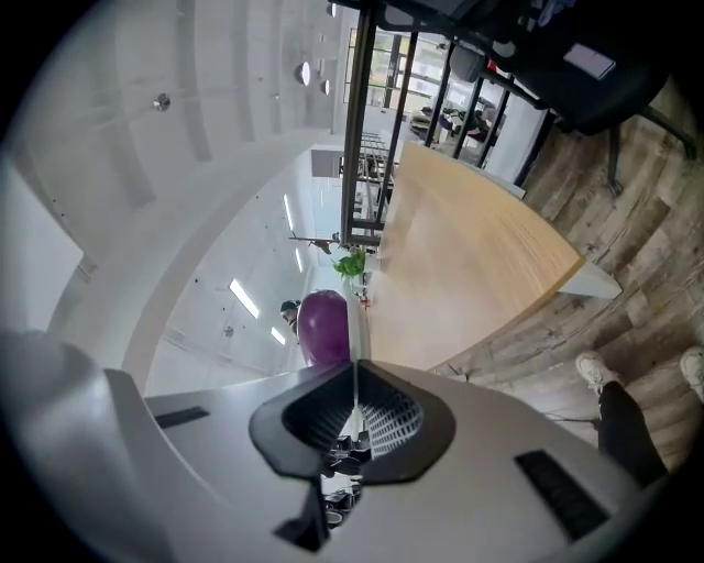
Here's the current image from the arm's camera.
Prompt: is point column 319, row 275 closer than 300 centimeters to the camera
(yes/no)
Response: no

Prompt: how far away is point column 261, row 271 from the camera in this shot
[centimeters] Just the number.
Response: 443

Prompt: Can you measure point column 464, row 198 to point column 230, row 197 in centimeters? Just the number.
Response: 172

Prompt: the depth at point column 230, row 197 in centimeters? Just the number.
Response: 119

